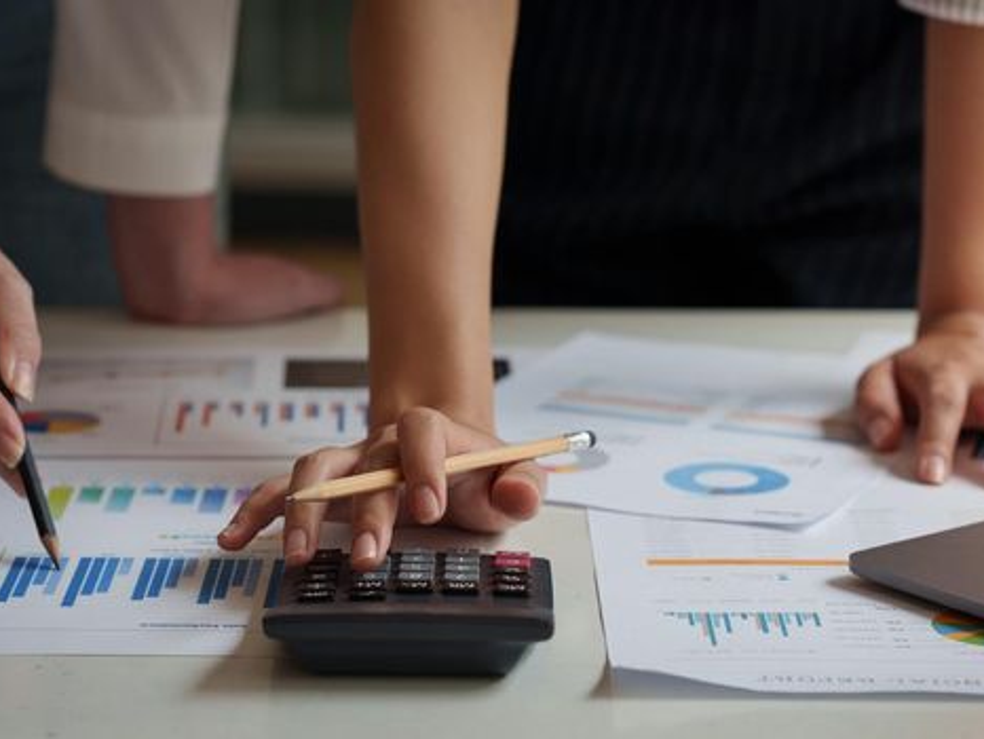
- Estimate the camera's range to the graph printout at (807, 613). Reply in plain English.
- That's 1.28 m.
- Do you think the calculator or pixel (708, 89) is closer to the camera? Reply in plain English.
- That's the calculator.
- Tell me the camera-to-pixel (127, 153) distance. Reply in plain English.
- Roughly 1.80 m.
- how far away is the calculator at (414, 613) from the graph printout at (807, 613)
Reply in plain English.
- Roughly 0.19 m in a straight line.
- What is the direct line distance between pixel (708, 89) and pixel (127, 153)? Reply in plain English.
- They're about 0.45 m apart.
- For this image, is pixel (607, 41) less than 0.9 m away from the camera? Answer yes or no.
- no
